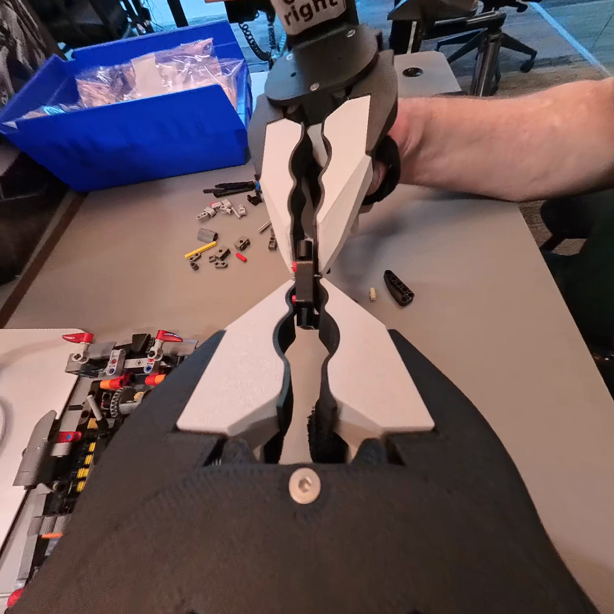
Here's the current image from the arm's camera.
Straight-line distance, the grey table at pixel (432, 332) to the small black Lego assembly at pixel (305, 294): 16.6 cm.
Seen from the camera, the black curved beam at pixel (398, 287) lies at a depth of 25.1 cm.
Between the small black Lego assembly at pixel (305, 294) and the tan pin at pixel (373, 294), the greater distance from the camera belongs to the tan pin.
The camera is separated from the grey table at pixel (432, 332) by 23.5 cm.
